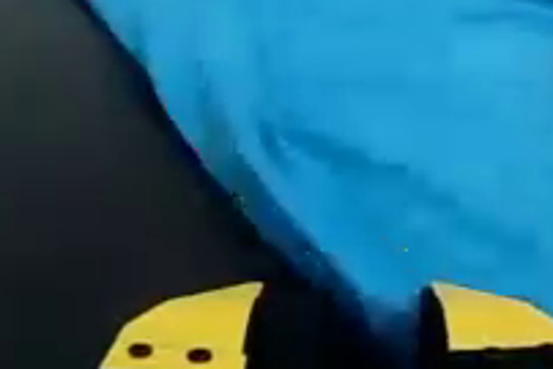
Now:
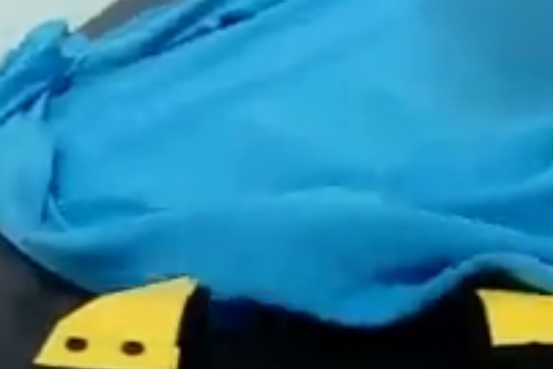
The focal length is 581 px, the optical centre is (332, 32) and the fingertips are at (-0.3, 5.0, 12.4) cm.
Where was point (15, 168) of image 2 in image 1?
[184, 16]
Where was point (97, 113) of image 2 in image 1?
[305, 8]
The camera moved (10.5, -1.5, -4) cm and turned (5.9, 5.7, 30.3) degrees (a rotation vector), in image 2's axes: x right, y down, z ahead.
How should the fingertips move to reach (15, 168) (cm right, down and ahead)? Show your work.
Same point in image 1: (184, 16)
Lens distortion: too large to triangulate
Depth by eye ≈ 27.8 cm
Right of the camera ≈ -17.4 cm
Down from the camera ≈ 7.4 cm
Offset = (right, down, depth) − fingertips = (-17.4, 7.4, 27.8) − (-0.3, 5.0, 12.4) = (-17.1, 2.4, 15.4) cm
Between the fingers? no
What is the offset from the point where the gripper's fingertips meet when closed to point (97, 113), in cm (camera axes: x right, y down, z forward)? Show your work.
Same point in image 1: (305, 8)
Lens distortion: too large to triangulate
Depth by eye ≈ 33.5 cm
Right of the camera ≈ -14.5 cm
Down from the camera ≈ 5.0 cm
Offset = (right, down, depth) − fingertips = (-14.5, 5.0, 33.5) − (-0.3, 5.0, 12.4) = (-14.2, 0.0, 21.1) cm
Between the fingers? no
